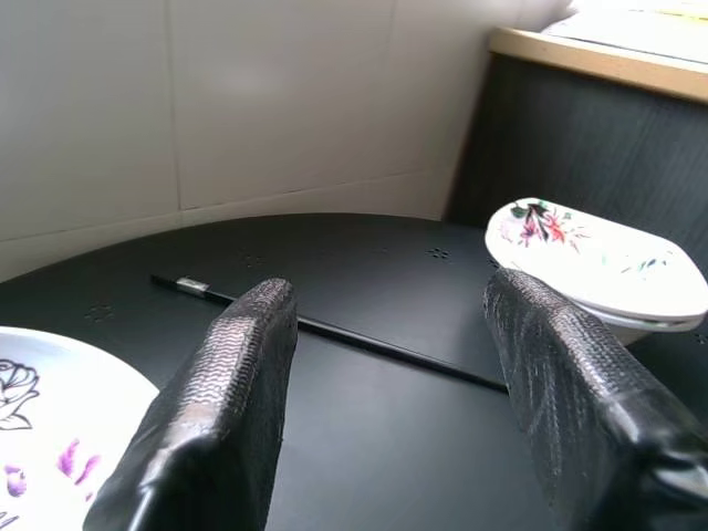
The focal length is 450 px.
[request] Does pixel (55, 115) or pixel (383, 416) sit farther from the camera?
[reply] Pixel (55, 115)
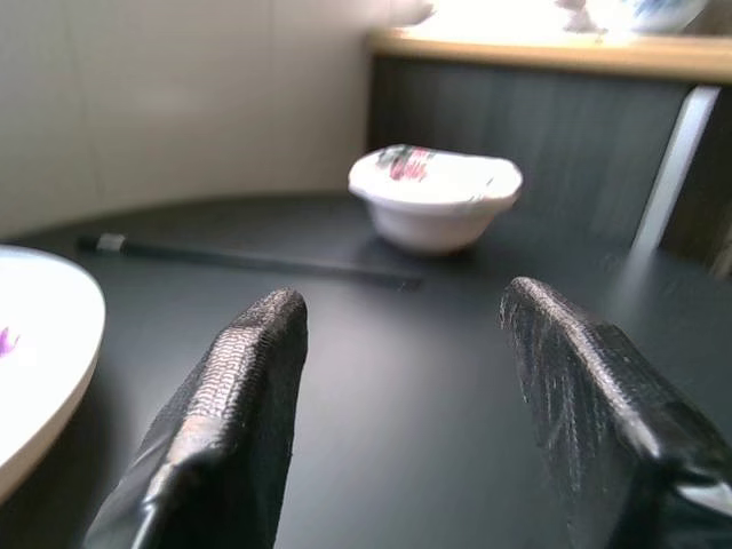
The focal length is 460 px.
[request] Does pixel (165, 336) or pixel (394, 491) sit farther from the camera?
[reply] Pixel (165, 336)
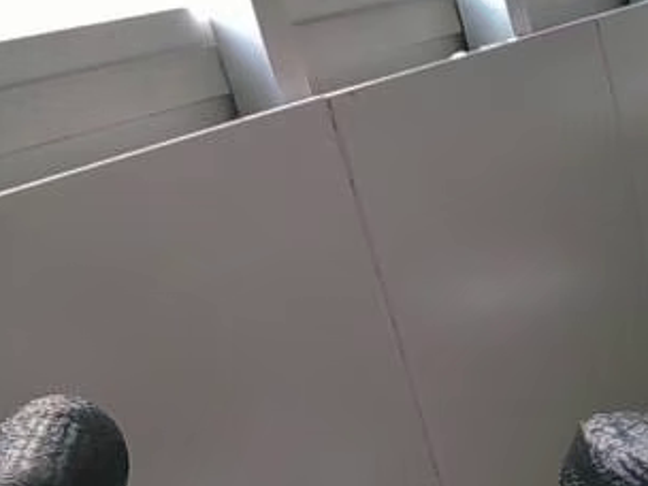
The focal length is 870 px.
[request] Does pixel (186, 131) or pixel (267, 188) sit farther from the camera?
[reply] Pixel (186, 131)
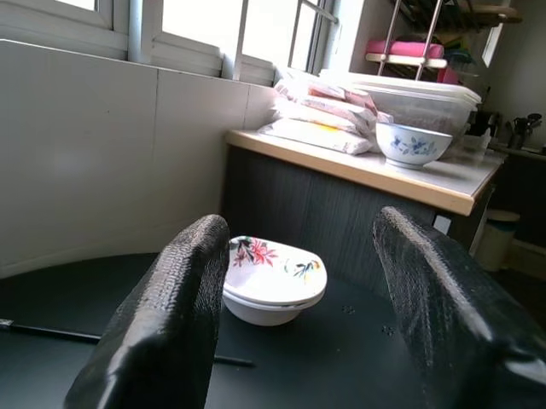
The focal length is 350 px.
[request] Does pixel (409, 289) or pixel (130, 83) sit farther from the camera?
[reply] Pixel (130, 83)
